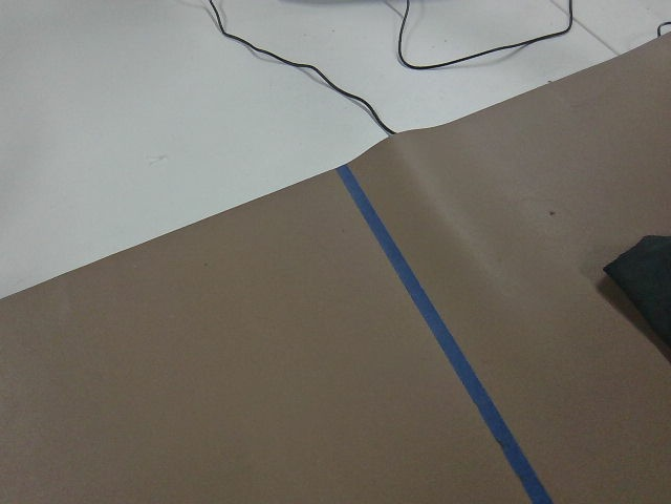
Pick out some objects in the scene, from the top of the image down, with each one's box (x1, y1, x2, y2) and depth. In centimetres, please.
1. blue tape strip: [338, 165, 551, 504]; 35.0 cm
2. black cloth: [604, 236, 671, 345]; 32.1 cm

